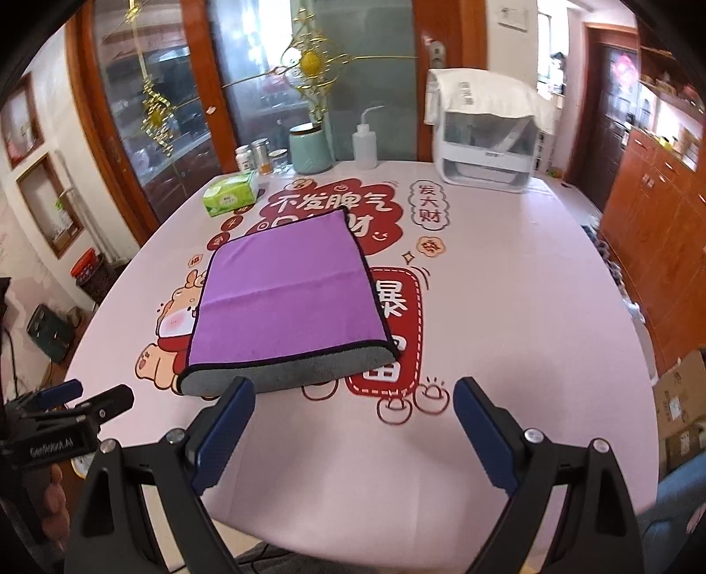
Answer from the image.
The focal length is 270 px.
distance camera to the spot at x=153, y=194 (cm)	100
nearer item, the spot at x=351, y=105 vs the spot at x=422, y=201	spot at x=422, y=201
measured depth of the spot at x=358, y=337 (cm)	35
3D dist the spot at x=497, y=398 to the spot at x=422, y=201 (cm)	44
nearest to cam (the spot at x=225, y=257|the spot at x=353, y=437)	spot at x=353, y=437
